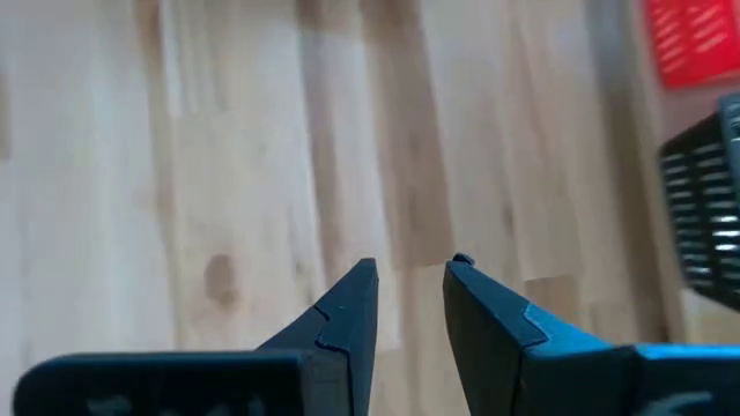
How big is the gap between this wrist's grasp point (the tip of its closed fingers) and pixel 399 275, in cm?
13.7

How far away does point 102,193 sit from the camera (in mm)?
230

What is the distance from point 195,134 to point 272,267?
9.8 centimetres

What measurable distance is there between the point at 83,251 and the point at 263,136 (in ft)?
0.420

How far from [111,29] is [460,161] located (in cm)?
24.2

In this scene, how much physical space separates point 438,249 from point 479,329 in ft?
0.562

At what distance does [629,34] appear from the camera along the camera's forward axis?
0.275 metres

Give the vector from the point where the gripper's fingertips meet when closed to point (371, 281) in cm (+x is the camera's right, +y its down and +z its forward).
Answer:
(-1.2, -0.2, -2.1)

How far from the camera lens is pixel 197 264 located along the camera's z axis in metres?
0.232

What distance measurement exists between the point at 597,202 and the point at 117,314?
1.051ft

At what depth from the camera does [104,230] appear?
0.228m

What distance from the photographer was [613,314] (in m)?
0.257

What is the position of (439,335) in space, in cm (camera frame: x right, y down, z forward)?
(4.1, 8.1, 24.4)

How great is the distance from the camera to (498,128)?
0.259 metres

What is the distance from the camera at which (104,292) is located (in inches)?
8.86

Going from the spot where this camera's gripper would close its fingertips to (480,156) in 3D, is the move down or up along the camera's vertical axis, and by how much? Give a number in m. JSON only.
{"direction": "up", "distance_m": 0.055}

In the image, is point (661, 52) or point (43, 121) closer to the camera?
point (43, 121)

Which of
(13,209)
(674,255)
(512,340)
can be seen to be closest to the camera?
(512,340)

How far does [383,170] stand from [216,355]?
0.218 meters

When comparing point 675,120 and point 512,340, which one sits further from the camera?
point 675,120

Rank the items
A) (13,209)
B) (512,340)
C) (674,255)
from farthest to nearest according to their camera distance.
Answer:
(674,255)
(13,209)
(512,340)

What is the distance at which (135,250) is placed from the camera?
229mm

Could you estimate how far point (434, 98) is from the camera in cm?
25.6

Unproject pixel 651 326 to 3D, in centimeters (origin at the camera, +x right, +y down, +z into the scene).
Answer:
(19.1, 8.1, 25.9)

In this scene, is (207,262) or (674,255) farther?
(674,255)

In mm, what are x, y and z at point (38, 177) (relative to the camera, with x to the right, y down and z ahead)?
(-206, -20, 227)

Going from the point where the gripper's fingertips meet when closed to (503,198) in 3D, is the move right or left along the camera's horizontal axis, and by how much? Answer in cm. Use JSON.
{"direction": "right", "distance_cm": 7.5}
